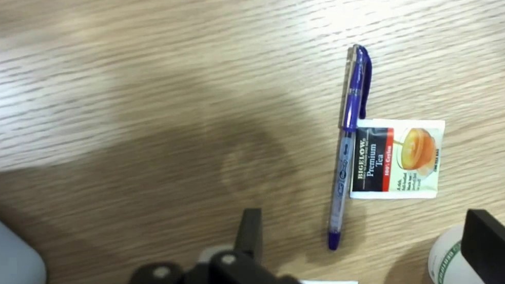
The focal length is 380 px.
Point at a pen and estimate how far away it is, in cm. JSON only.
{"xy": [360, 64], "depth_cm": 24.1}
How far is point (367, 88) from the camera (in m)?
0.249
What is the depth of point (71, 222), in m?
0.258
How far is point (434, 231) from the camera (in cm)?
28.5
